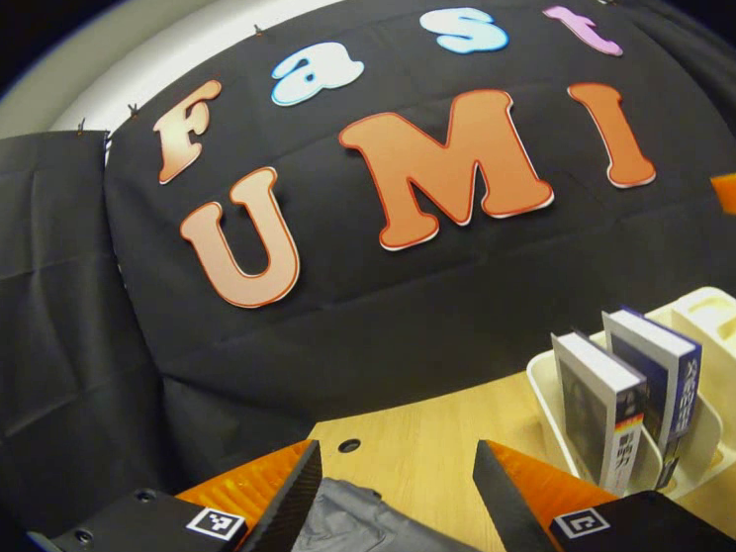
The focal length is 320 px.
(1) Compare the spot at (450, 263) with the spot at (326, 500): which one is closer to the camera?
Solution: The spot at (326, 500).
(2) depth of the wooden counter located at (414, 443)
Report lengths in centimetres. Write numbers in words.
Solution: Fifty-four centimetres.
(3) How much is the distance from the wooden counter located at (414, 443) to the spot at (326, 500), in centimetres? Write numbers in words.
Solution: Twenty-two centimetres.
(4) Can you tell how much farther the camera is from the spot at (391, 206) than from the spot at (607, 448), in centimetres? Write numbers in words.
Solution: Forty-five centimetres.
(5) Length of the straight line joining the spot at (391, 206) and the spot at (450, 263), in centimetres? Write numbers in words.
Solution: Eighteen centimetres.
(6) Need to know the nearer one: the spot at (448, 444) or the spot at (441, 360).
Solution: The spot at (448, 444).
